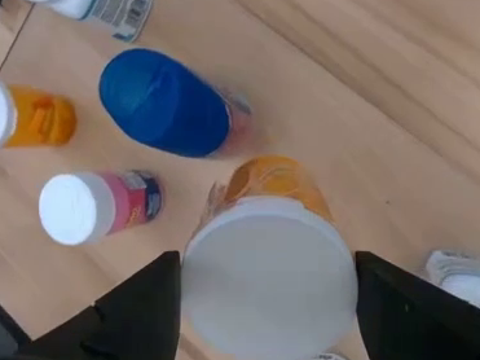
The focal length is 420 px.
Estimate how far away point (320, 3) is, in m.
0.387
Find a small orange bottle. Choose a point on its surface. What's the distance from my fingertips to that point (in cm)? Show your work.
Where the fingertips would meet: at (271, 267), depth ≈ 10.9 cm
Small orange bottle: at (4, 115), depth ≈ 24.4 cm
Ahead = object depth - fingertip depth = 24.4 - 10.9 = 13.5 cm
Right of the fingertips ≈ -14.3 cm
Down from the fingertips ≈ -6.5 cm
Straight-line distance = √(ahead² + right² + down²) = √(13.5² + (-14.3)² + (-6.5)²) = 20.7 cm
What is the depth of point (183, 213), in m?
0.286
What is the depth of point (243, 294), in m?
0.107
